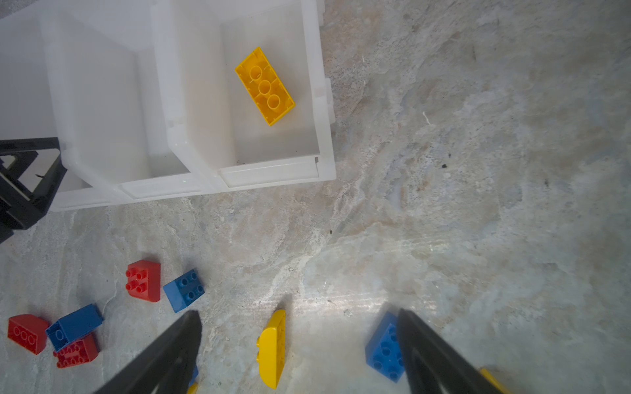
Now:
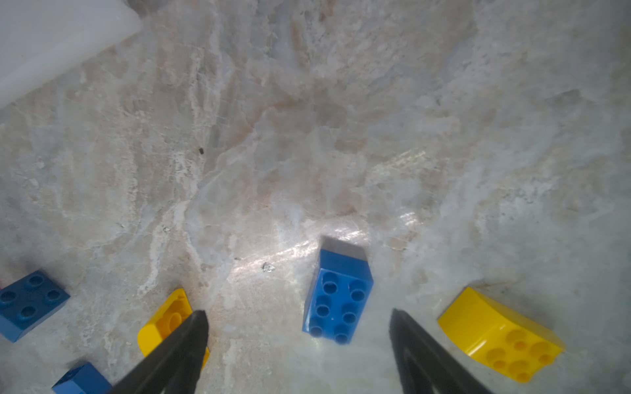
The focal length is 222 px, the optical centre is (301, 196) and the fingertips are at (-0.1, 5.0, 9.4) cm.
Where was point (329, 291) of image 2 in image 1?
[393, 340]
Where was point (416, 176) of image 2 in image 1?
[457, 283]
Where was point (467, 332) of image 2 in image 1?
out of view
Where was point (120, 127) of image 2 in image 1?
[288, 206]
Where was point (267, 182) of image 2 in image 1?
[364, 260]
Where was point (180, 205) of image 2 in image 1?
[305, 257]
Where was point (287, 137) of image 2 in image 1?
[384, 239]
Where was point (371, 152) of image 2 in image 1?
[432, 262]
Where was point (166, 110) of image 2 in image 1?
[319, 206]
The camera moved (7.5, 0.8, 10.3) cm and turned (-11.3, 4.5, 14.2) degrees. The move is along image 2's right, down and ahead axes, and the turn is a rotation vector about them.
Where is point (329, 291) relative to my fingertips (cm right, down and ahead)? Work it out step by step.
In image 1: (393, 340)
Lens distortion: small
With the camera's turn undone = (393, 340) rotated by (11.3, -4.5, -14.2) degrees = (390, 260)
Disparity in x = 390 − 329 = 61 px
Pixels from centre = 390 − 301 = 89 px
Depth = (focal length × move right − pixels from centre × move ahead) / disparity = (222 × 7.5 − 89 × 10.3) / 61 = (1665 − 916.7) / 61 = 748.3 / 61 = 12.3 cm
Right of the camera ≈ 1.6 cm
Down from the camera ≈ 4.9 cm
Offset = (right, down, depth) − fingertips = (1.6, 4.9, 12.3) − (-0.1, 5.0, 9.4) = (1.7, -0.1, 2.9) cm
Between the fingers? no
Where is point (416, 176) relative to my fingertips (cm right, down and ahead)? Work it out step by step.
In image 1: (457, 283)
Lens distortion: small, but non-square pixels can throw off triangulation
Depth by eye ≈ 12.4 cm
Right of the camera = (x − centre x) × depth / focal length = (416 − 301) × 12.4 / 222 = 6.4 cm
Down from the camera = (y − centre y) × depth / focal length = (176 − 196) × 12.4 / 222 = -1.1 cm
Offset = (right, down, depth) − fingertips = (6.4, -1.1, 12.4) − (-0.1, 5.0, 9.4) = (6.5, -6.1, 3.0) cm
Between the fingers? no
